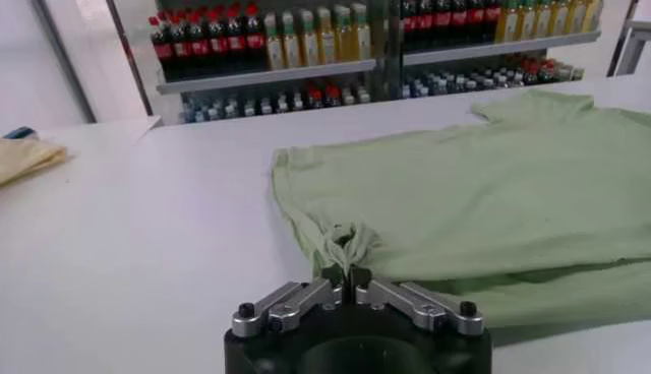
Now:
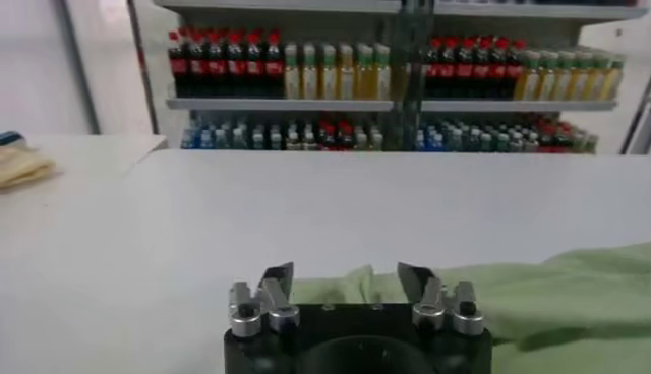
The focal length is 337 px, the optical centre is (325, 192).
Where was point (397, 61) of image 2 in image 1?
[375, 19]
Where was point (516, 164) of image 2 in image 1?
[479, 100]
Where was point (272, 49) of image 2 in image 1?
[251, 22]
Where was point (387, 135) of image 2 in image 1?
[374, 95]
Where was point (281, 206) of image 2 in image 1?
[265, 159]
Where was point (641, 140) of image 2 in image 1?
[623, 68]
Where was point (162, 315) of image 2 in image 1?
[174, 245]
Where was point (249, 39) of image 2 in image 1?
[228, 15]
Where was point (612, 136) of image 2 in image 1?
[597, 68]
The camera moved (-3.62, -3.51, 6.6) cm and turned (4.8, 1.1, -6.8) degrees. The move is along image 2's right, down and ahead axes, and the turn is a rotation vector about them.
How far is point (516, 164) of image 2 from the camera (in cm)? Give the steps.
Same point in image 1: (479, 100)
Lens distortion: small
Corrected for the turn = (479, 100) rotated by (-4.8, -1.1, 6.8) degrees = (477, 148)
Shift in x = 477 − 516 = -39 px
Pixels from centre = 477 − 325 = 152 px
Depth = (focal length × move right − pixels from centre × move ahead) ÷ shift = (337 × (-3.62) − 152 × 6.6) ÷ (-39) = (-1219.94 − 1003.2) ÷ (-39) = -2223.14 ÷ (-39) = 57.0 cm
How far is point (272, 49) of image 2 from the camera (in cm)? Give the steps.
Same point in image 1: (251, 22)
Lens distortion: small
Corrected for the turn = (251, 22) rotated by (-4.8, -1.1, 6.8) degrees = (266, 48)
Shift in x = 266 − 272 = -6 px, too small to triangulate
Depth ≈ 126.1 cm
